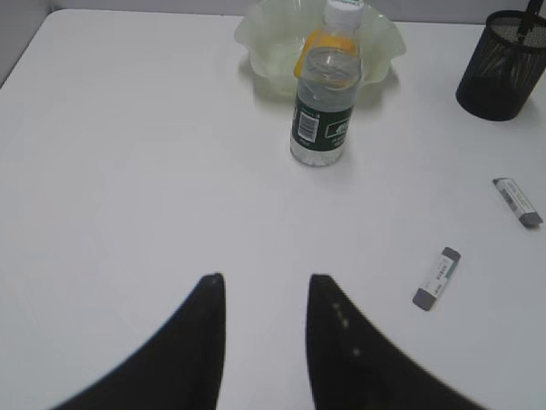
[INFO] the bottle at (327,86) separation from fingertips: 318 millimeters
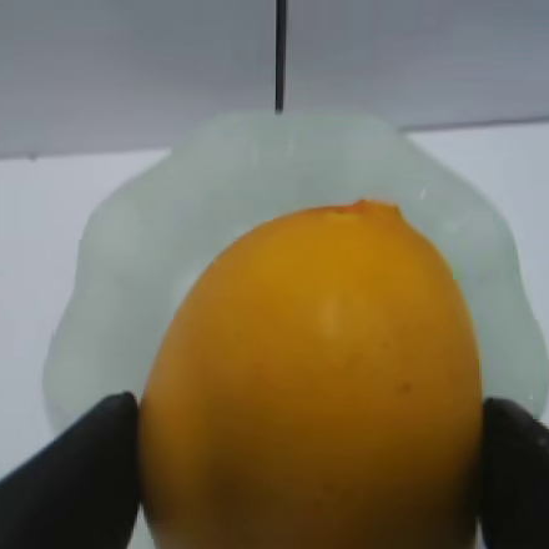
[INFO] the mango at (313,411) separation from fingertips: 35 millimeters
